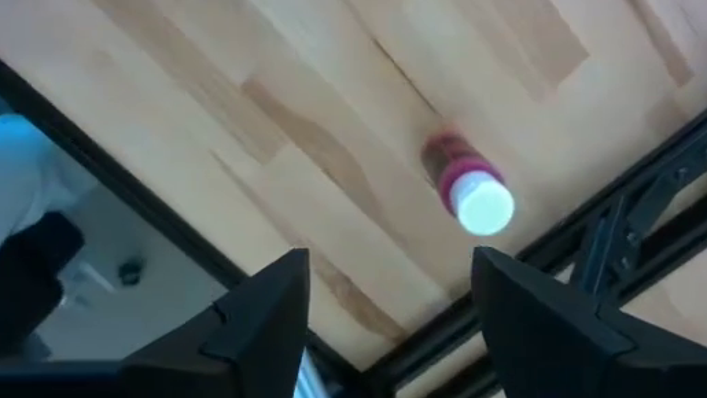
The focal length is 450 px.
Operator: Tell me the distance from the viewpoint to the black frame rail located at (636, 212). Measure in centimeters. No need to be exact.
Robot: 28 cm.
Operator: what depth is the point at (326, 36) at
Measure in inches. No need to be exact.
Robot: 11 in.
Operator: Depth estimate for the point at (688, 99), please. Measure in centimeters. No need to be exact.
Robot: 29 cm.
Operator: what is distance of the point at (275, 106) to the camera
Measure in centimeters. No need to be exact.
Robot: 29 cm.
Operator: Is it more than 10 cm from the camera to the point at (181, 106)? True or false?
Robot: True.
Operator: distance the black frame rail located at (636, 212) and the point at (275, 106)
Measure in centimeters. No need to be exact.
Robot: 24 cm.
